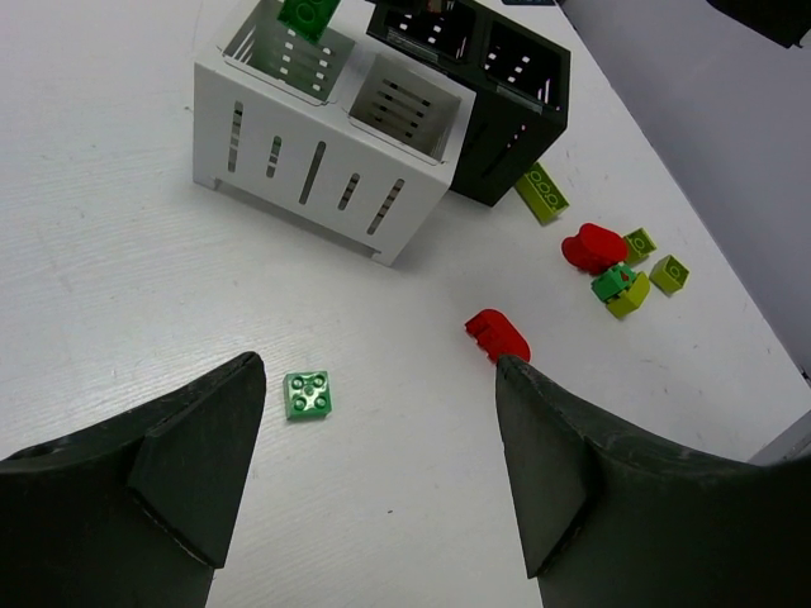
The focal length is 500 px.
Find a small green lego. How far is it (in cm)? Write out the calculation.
Location: (307, 394)
Opposite edges: (305, 373), (309, 419)
Size in pixels = √((309 − 305)² + (419 − 373)²) = 46 px
Real size ≈ 3.5 cm
Distance = focal length × real size ÷ size in pixels = 500 × 3.5 ÷ 46 = 38.0 cm
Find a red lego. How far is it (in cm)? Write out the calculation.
Location: (497, 335)
Opposite edges: (486, 351), (515, 327)
Size in pixels = √((515 − 486)² + (351 − 327)²) = 38 px
Real size ≈ 3.5 cm
Distance = focal length × real size ÷ size in pixels = 500 × 3.5 ÷ 38 = 46.1 cm
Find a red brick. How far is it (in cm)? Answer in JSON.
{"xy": [594, 247], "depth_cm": 52.8}
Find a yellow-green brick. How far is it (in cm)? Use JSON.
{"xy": [541, 193], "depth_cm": 55.1}
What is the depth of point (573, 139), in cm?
64.0
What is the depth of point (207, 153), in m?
0.392
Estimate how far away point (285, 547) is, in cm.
34.9
